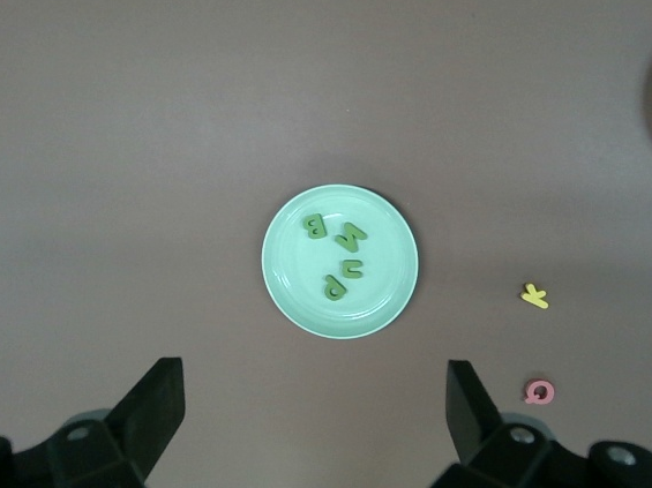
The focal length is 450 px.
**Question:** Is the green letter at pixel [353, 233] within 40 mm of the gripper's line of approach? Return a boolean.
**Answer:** True

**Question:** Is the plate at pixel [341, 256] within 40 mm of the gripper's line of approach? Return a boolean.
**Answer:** True

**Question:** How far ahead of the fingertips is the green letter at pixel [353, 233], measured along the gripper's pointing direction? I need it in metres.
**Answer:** 0.416

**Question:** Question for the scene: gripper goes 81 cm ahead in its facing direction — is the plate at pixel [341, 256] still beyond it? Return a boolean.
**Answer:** False

